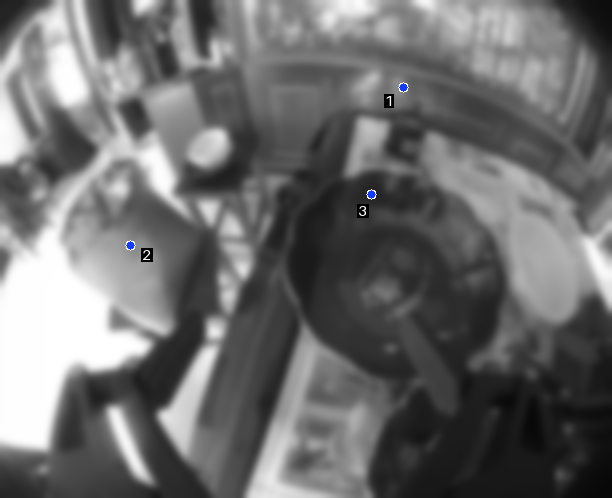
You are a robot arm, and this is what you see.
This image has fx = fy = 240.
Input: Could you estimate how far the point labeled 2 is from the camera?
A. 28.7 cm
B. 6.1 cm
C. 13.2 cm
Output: A. 28.7 cm
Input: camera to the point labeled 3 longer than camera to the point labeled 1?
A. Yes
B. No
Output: B. No
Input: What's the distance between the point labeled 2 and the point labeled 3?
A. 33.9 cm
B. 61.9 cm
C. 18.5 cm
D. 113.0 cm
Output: A. 33.9 cm
